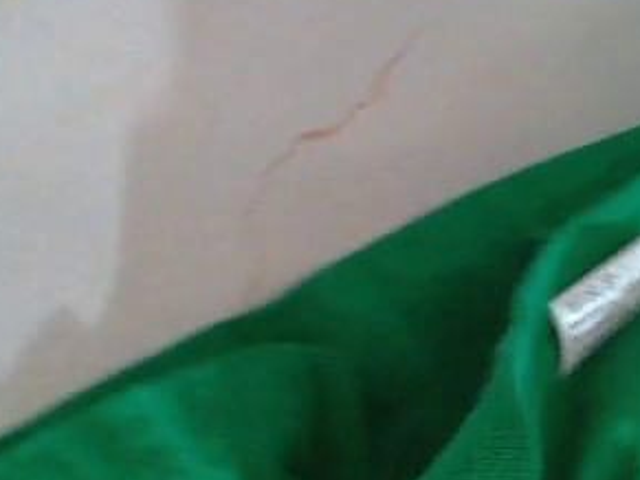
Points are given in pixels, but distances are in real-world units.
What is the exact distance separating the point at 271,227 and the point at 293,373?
34 millimetres

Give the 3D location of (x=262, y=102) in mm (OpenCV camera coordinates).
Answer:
(-13, -31, 199)

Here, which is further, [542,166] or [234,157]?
[542,166]

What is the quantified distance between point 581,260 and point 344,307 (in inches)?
2.10

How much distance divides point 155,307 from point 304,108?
0.199ft

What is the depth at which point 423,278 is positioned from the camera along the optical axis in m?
0.201

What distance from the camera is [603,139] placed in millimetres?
249

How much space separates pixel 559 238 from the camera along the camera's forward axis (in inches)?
7.26

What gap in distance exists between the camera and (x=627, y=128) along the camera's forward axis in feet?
0.841

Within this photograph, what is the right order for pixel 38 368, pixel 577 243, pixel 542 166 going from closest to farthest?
1. pixel 38 368
2. pixel 577 243
3. pixel 542 166

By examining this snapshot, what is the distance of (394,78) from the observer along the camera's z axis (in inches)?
8.63

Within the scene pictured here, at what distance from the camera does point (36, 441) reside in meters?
0.155

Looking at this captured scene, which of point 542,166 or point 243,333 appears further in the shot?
point 542,166

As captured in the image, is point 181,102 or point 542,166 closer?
point 181,102

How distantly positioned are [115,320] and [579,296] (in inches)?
3.69

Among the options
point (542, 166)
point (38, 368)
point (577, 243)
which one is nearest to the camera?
point (38, 368)

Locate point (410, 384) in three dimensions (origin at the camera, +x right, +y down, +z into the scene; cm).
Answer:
(2.0, 3.2, 19.0)

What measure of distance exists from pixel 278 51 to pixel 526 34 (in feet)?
0.268

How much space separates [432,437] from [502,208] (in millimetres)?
64

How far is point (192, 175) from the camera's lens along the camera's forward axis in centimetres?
18.6

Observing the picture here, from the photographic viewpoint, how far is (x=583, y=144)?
9.66 inches

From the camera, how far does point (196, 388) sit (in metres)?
0.166

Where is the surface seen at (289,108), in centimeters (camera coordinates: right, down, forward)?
(-0.7, -3.0, 20.2)
